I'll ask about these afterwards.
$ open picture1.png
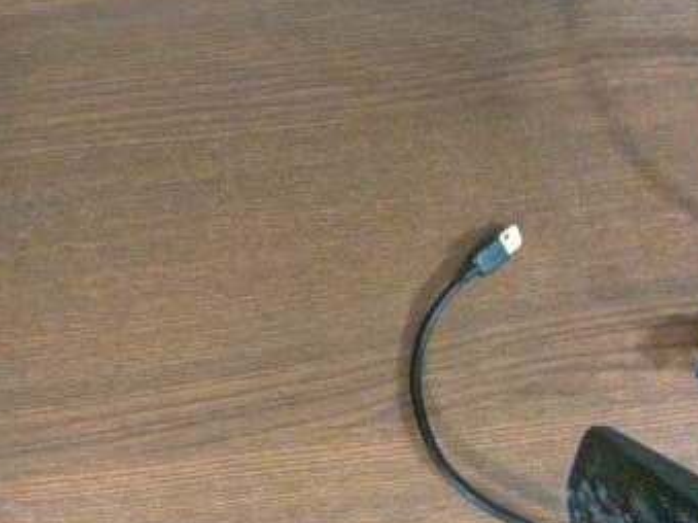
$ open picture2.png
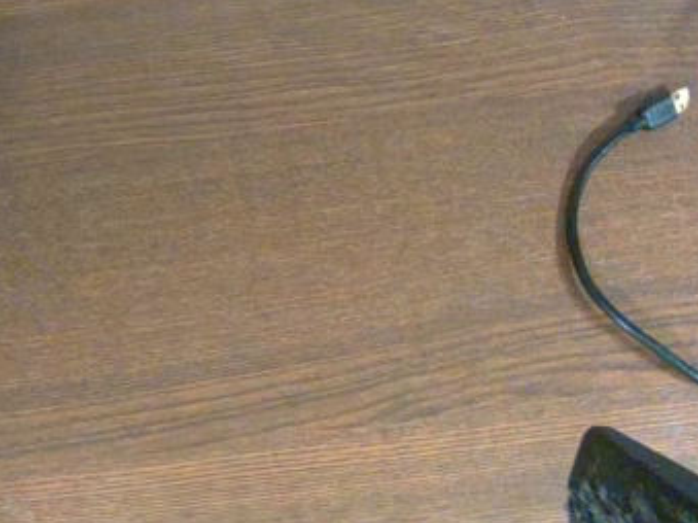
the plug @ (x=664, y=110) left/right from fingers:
Right by 8.9 inches
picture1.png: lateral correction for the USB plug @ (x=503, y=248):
Right by 5.1 inches
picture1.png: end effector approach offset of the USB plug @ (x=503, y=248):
9.7 inches
